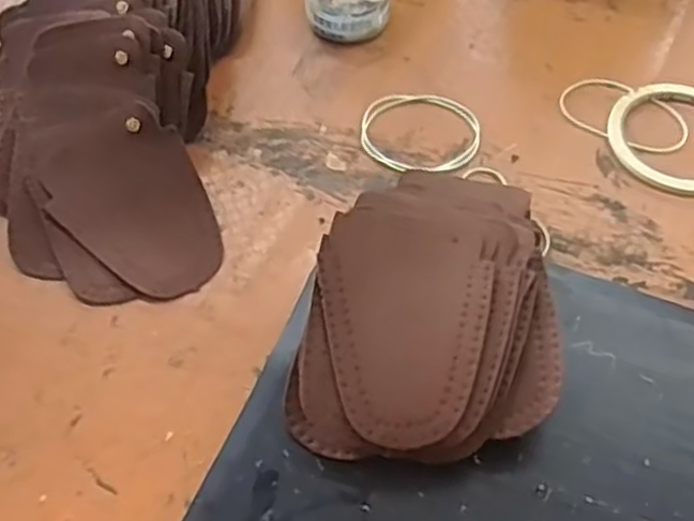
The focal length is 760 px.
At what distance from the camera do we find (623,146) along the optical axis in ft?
1.67

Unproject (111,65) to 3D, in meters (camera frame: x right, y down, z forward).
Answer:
(-0.151, -0.126, 0.504)

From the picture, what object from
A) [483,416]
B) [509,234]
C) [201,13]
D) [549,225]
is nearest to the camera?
[483,416]

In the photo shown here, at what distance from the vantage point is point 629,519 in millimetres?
358

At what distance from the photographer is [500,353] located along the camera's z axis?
375mm

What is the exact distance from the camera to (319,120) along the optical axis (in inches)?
20.97

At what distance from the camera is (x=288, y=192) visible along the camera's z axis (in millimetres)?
501

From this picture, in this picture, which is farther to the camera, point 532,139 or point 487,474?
point 532,139

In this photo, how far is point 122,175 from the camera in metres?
0.48

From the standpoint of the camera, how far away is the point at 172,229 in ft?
1.56

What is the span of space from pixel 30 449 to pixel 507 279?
0.879 feet

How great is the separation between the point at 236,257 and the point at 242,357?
0.237 feet

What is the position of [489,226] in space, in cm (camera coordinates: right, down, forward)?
(8.0, -1.9, 41.9)

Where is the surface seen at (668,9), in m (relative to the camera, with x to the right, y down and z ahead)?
(0.250, -0.195, 0.582)

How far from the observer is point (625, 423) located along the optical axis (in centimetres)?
38.4

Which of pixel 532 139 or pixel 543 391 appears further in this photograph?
pixel 532 139

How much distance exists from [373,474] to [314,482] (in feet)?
0.10

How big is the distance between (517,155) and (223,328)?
0.23 meters

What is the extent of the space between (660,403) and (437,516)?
0.432 ft

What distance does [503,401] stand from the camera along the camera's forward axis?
370 mm

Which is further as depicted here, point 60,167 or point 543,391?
point 60,167

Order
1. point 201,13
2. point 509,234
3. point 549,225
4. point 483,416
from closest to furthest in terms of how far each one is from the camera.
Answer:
point 483,416 < point 509,234 < point 549,225 < point 201,13

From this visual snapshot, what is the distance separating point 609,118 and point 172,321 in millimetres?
321
